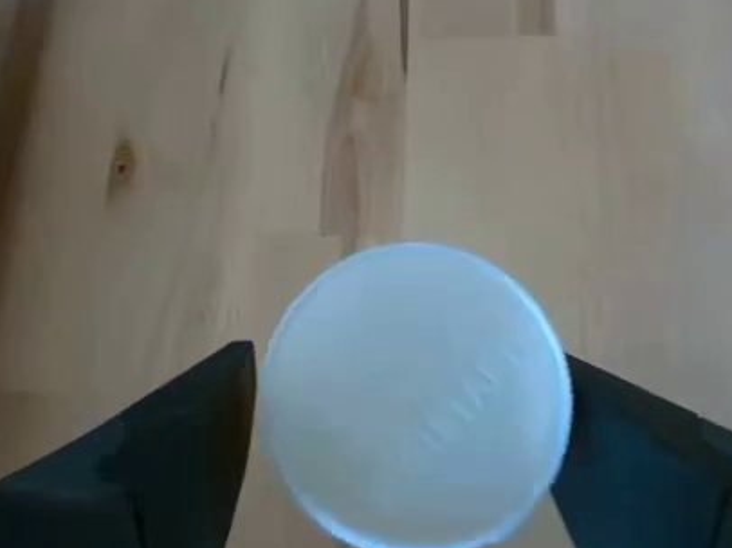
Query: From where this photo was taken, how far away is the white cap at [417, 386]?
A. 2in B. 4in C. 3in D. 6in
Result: B
